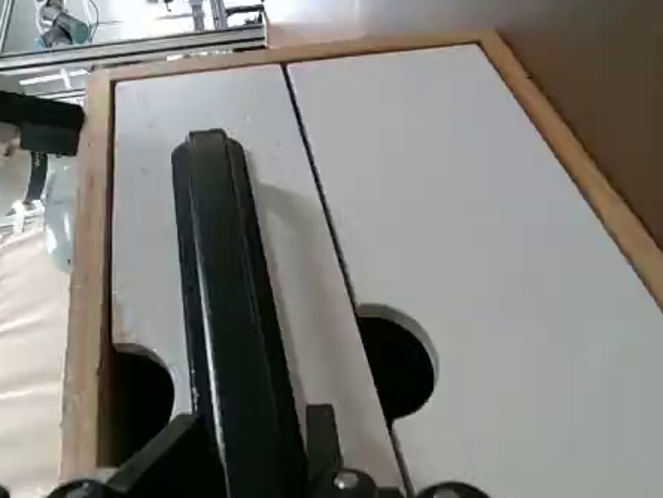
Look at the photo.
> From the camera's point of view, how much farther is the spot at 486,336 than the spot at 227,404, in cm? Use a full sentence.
Compared with the spot at 227,404, the spot at 486,336 is farther from the lens by 4.8 centimetres.
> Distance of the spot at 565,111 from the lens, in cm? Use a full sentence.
In this image, the depth of the spot at 565,111 is roughly 25.4 centimetres.
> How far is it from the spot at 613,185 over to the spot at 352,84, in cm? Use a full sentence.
The segment joining the spot at 613,185 and the spot at 352,84 has a length of 11.8 centimetres.
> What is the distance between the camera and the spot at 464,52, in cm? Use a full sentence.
The z-distance from the camera to the spot at 464,52 is 28.4 centimetres.
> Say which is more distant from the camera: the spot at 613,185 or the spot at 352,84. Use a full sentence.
Ranking the spot at 613,185 and the spot at 352,84 by depth, the farther comes out as the spot at 352,84.
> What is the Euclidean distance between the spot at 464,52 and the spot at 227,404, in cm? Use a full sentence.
The actual distance between the spot at 464,52 and the spot at 227,404 is close to 21.6 centimetres.
